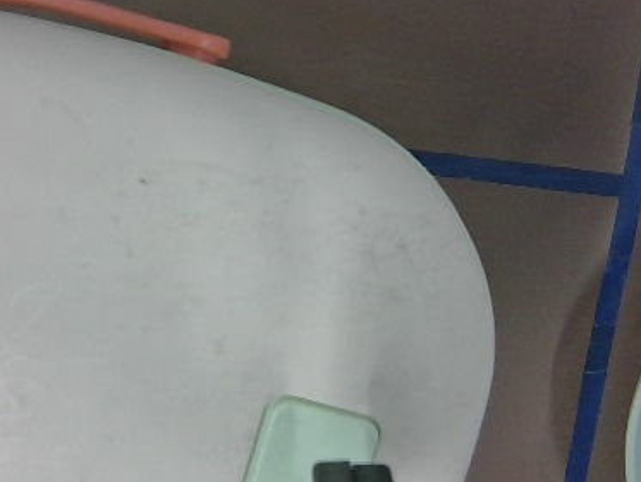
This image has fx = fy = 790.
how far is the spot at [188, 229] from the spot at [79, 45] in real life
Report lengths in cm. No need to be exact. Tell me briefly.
5 centimeters or so.
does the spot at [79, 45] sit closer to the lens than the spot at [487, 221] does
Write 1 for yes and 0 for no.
1
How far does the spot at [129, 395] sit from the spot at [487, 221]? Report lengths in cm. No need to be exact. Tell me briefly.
About 22 centimeters apart.
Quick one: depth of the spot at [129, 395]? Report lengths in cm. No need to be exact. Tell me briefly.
Maybe 17 centimeters.
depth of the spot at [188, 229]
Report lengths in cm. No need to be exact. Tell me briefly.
About 17 centimeters.
